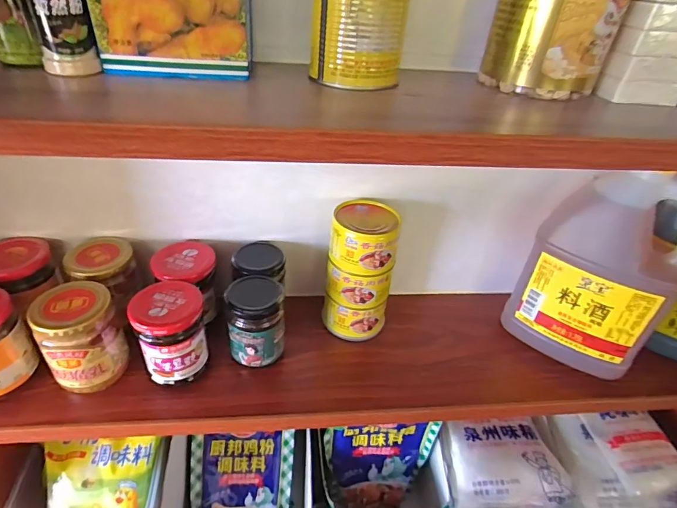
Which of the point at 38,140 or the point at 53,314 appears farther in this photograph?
the point at 53,314

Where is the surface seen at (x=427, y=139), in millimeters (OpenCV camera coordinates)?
(51, -67, 244)

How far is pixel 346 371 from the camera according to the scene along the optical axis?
451 mm

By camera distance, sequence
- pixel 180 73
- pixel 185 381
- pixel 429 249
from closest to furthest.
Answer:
1. pixel 180 73
2. pixel 185 381
3. pixel 429 249

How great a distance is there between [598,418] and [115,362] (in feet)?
1.900

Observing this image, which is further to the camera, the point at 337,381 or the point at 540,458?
the point at 540,458

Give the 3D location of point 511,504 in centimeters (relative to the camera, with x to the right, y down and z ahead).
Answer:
(20.2, 29.3, 49.1)

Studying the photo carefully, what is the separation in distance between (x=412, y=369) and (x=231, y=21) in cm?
36.2

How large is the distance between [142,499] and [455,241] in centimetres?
50.1

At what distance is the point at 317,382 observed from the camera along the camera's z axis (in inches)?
17.37

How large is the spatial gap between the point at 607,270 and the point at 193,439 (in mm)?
523

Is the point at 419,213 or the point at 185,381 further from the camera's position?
the point at 419,213

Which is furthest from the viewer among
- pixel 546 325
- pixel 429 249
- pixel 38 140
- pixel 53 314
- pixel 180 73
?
pixel 429 249

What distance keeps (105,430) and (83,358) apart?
9.2 cm

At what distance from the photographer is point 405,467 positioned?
1.802ft

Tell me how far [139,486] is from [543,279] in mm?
537

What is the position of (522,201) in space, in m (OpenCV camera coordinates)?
(0.210, -0.060, 0.480)

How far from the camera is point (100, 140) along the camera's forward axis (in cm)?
22.2

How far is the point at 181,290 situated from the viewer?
39.4 cm

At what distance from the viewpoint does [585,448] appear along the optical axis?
529mm

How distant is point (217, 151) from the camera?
0.230m

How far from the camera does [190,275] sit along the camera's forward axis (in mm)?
421

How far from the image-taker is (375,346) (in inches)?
18.71
